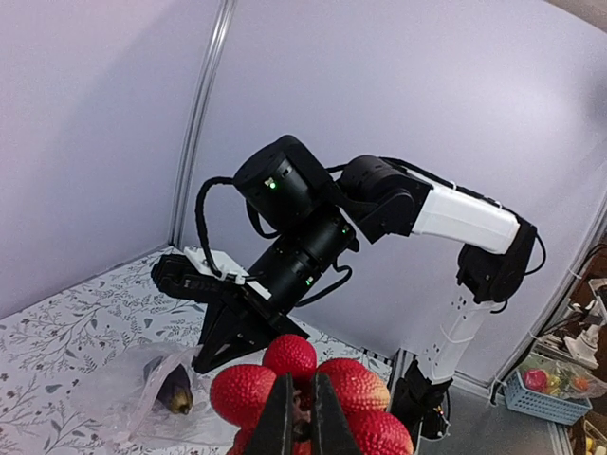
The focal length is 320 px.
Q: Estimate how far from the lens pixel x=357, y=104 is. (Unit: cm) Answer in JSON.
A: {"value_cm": 68}
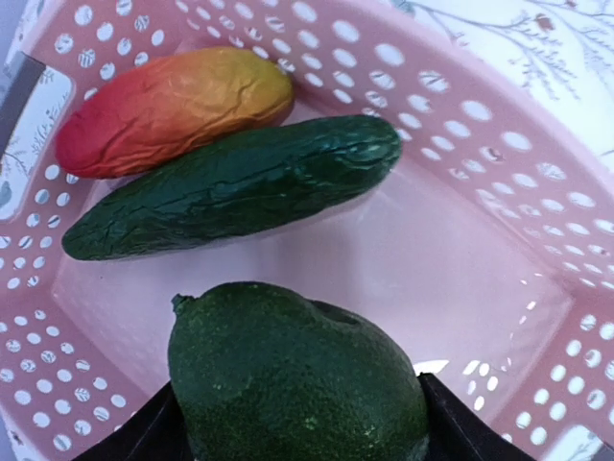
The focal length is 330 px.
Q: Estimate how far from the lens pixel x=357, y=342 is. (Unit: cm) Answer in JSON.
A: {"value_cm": 7}
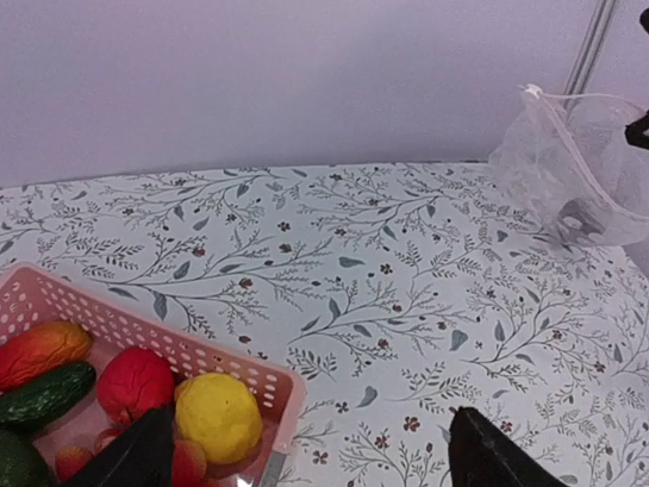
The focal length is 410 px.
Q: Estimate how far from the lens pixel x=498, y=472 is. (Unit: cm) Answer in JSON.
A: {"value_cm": 7}
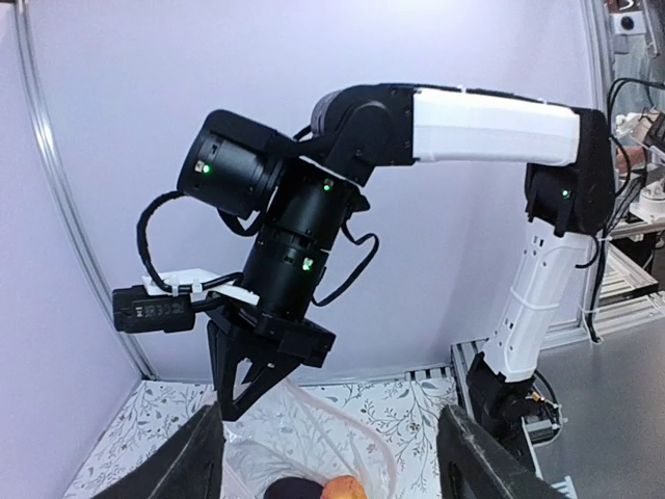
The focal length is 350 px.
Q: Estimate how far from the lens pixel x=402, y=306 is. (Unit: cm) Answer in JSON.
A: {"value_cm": 63}
